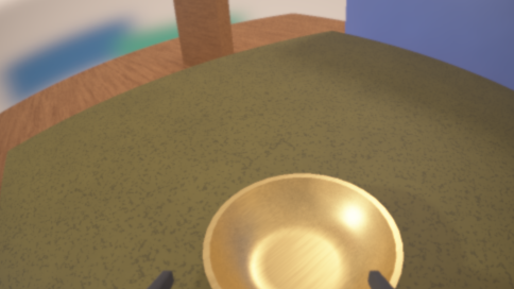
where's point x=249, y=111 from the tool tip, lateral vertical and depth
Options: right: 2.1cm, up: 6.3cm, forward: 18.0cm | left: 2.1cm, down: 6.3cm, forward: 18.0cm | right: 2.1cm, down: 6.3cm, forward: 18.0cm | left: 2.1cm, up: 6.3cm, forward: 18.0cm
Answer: left: 2.1cm, up: 6.3cm, forward: 18.0cm
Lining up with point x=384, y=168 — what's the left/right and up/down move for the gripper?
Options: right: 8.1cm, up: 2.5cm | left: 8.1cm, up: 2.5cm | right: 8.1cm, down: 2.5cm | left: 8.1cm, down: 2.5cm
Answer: right: 8.1cm, up: 2.5cm
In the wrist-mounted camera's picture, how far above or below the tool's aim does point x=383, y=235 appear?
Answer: up: 0.7cm
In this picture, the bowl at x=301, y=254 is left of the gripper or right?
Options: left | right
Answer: right
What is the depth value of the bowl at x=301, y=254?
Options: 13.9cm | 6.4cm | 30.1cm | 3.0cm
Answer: 13.9cm
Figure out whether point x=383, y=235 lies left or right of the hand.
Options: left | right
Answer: right
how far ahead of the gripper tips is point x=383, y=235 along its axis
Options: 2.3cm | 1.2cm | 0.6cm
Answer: 2.3cm
